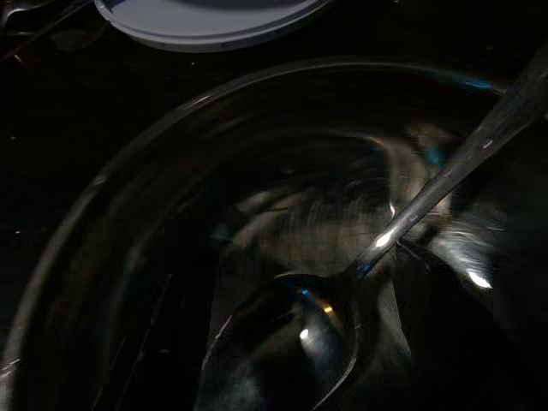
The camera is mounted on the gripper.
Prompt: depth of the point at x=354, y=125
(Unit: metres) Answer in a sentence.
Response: The point at x=354, y=125 is at a depth of 0.131 metres.

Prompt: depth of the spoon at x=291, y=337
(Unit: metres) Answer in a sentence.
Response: The spoon at x=291, y=337 is at a depth of 0.104 metres.

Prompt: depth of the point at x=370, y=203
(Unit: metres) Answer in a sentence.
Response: The point at x=370, y=203 is at a depth of 0.129 metres.

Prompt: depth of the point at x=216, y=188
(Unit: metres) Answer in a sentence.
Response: The point at x=216, y=188 is at a depth of 0.134 metres.

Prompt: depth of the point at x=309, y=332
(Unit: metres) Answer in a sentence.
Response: The point at x=309, y=332 is at a depth of 0.104 metres.

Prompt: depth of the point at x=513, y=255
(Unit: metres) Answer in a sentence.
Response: The point at x=513, y=255 is at a depth of 0.111 metres.

